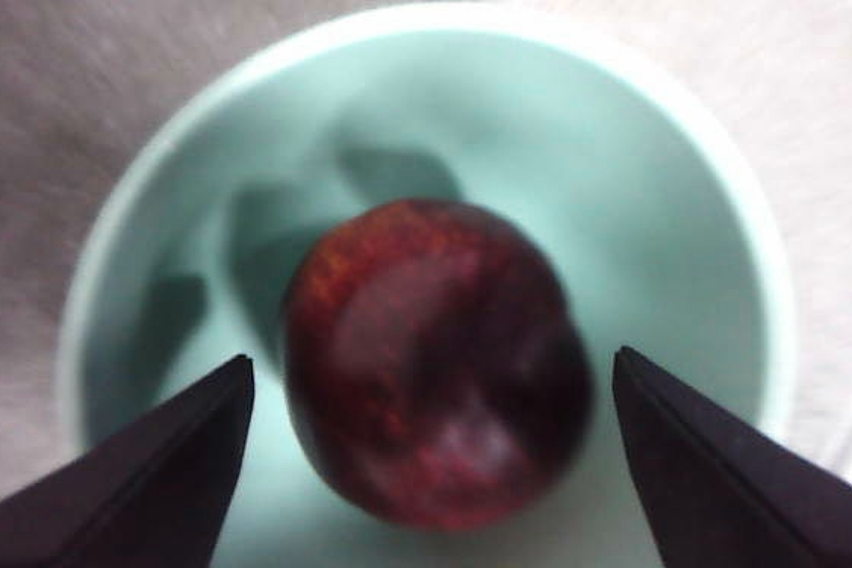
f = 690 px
<question>Required end-effector translation to the dark maroon plum at pixel x=433, y=364?</question>
<answer>Roughly 0.001 m to the left, 0.008 m up and 0.010 m back.</answer>
<question>What vertical correction in the tool frame aligns the tool tip with the teal bowl at pixel x=630, y=167?</question>
<answer>Moving 0.030 m up aligns it.</answer>
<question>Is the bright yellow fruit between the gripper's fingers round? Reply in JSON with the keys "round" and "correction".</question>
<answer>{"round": true, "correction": "The fruit is dark red, not bright yellow."}</answer>
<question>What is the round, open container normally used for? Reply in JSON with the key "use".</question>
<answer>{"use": "holding food"}</answer>
<question>how far is the teal bowl at pixel x=630, y=167 off the gripper centerline, left or right?</question>
<answer>Best guess: 0.037 m to the right.</answer>
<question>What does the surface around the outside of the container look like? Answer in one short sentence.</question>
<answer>It is a pale, greyish surface that looks blurry.</answer>
